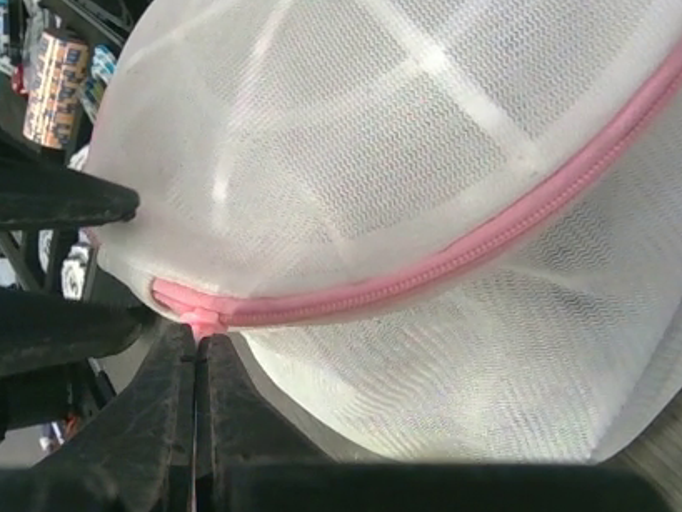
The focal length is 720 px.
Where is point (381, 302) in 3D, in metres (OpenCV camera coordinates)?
(0.007, 0.009, 0.143)

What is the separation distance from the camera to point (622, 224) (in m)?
0.157

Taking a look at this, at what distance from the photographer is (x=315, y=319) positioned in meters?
0.147

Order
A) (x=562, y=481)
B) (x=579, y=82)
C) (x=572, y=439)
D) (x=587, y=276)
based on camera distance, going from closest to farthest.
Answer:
(x=562, y=481) → (x=579, y=82) → (x=587, y=276) → (x=572, y=439)

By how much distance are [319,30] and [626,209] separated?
72 mm

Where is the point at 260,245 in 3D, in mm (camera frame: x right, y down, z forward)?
(-17, -2, 152)

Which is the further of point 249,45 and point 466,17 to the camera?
point 249,45

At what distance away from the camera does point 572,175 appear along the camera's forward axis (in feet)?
0.438

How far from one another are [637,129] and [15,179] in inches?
4.96

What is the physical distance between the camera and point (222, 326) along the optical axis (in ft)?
0.493

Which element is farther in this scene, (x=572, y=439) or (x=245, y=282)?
(x=572, y=439)

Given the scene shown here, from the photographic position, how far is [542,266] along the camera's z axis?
0.156 meters

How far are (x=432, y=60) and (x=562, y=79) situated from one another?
0.076 feet

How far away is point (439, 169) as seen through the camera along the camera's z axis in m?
0.139

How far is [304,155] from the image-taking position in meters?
0.150

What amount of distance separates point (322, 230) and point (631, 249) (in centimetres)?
6.5

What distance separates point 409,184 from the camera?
14.1 cm

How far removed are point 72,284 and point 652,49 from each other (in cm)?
39.9

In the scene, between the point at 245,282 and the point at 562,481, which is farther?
the point at 245,282

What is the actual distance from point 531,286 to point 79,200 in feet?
0.325

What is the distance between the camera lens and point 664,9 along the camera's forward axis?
133 mm

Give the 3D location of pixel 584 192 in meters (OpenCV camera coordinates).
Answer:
(0.042, -0.011, 0.136)

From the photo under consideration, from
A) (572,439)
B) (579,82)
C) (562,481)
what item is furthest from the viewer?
(572,439)
